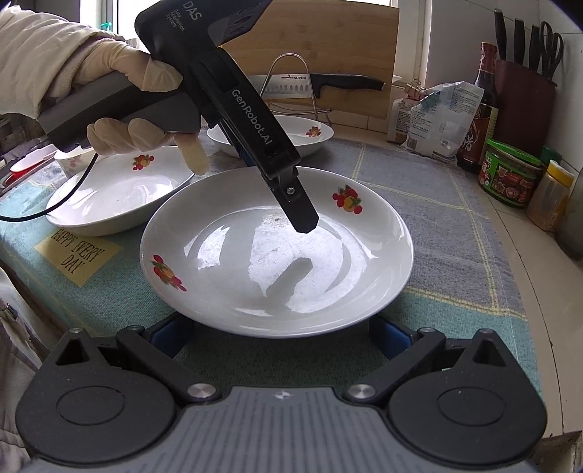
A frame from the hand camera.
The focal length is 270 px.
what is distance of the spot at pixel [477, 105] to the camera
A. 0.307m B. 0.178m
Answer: A.
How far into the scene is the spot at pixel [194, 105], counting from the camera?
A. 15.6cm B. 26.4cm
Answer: A.
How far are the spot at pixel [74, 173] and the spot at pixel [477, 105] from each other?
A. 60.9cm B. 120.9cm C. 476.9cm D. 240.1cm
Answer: A.
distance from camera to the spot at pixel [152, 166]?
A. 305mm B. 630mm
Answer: A.
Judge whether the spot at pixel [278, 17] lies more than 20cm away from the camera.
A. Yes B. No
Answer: A.
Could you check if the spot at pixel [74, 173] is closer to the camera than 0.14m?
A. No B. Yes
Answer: A.
